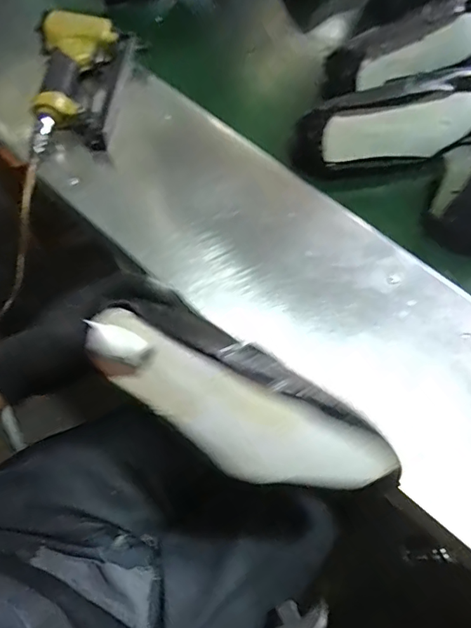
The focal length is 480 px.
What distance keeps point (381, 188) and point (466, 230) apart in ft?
0.45

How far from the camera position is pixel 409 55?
71.5cm

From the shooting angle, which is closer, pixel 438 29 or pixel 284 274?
pixel 284 274

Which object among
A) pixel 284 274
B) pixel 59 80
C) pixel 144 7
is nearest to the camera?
pixel 284 274

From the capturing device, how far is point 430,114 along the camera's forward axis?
649 mm

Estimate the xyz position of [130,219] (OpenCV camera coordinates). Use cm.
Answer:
(-12.6, -10.8, 58.4)

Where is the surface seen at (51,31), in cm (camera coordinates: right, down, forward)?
(-24.7, -37.1, 68.8)

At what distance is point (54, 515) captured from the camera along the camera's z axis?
46.5 cm

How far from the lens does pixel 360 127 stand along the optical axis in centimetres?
63.1

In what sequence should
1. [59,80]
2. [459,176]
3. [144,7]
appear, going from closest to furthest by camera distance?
[459,176], [59,80], [144,7]

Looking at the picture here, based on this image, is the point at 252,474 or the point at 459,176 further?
the point at 459,176

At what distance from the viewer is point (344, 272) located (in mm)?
555

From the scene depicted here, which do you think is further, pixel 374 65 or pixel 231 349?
pixel 374 65

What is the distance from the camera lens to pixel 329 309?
1.737 feet

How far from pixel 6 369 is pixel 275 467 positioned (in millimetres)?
221

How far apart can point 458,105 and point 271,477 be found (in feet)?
1.80

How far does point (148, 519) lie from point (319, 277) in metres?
0.33

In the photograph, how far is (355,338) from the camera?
51.3 centimetres

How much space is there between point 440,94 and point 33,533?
0.69 metres

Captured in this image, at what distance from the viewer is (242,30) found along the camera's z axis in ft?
3.06

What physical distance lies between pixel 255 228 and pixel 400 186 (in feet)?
0.78

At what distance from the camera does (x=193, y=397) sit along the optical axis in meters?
0.36

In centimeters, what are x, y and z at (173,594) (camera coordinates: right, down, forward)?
(-6.3, 28.4, 45.1)
